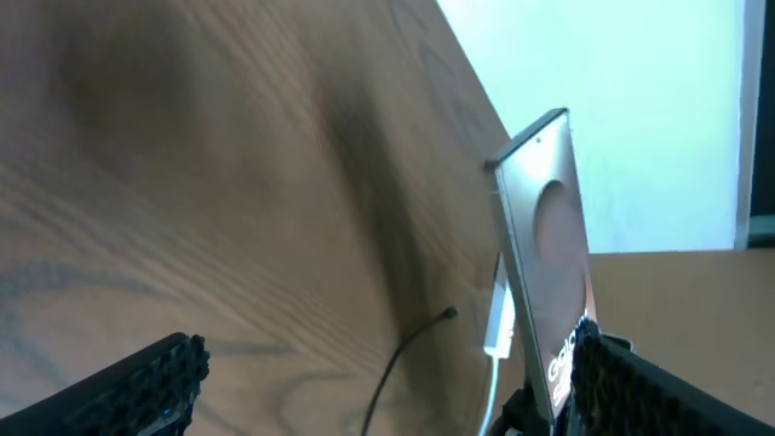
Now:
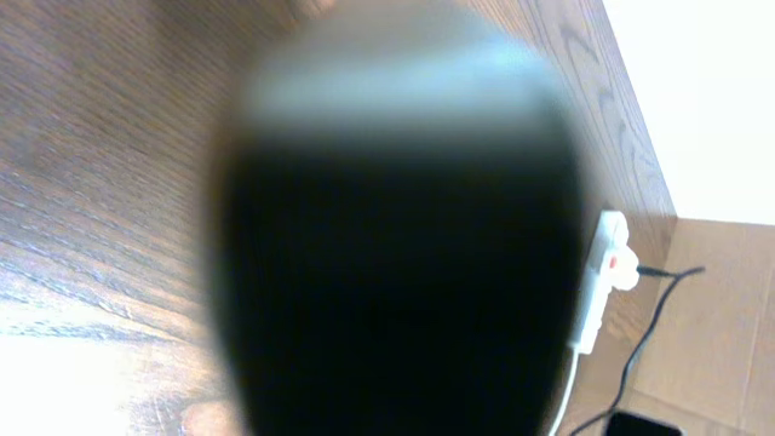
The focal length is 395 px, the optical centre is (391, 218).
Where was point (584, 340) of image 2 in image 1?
[499, 347]
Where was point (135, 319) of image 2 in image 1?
[160, 281]
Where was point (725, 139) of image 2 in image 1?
[588, 183]
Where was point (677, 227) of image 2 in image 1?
hidden
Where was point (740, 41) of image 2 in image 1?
[575, 111]
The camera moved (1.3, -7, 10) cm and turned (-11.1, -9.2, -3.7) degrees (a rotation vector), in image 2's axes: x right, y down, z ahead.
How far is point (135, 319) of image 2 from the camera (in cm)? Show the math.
Match in image 1: (160, 281)
Lens distortion: small
Corrected for the turn = (160, 281) rotated by (11.1, 9.2, 3.7) degrees = (239, 190)
Parallax in y = 190 - 319 = -129 px
Pixels from centre = 190 - 218 = -28 px
Depth = (focal length * move down - pixels from centre * move ahead) / parallax = (395 * (-7) - (-28) * 10) / (-129) = (-2765 - (-280)) / (-129) = -2485 / (-129) = 19.3 cm
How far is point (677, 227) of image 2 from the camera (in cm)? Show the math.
Match in image 1: hidden, so can't triangulate
Depth ~ 91.0 cm
